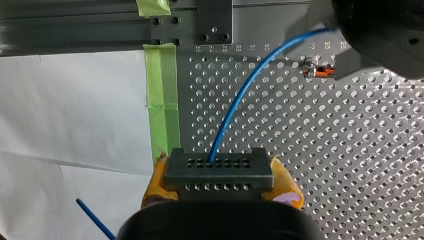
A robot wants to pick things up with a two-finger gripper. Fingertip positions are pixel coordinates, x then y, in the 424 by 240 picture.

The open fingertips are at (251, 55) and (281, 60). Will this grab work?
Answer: Yes

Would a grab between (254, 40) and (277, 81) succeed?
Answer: Yes

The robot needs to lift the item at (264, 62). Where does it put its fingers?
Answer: [[263, 45], [279, 66]]

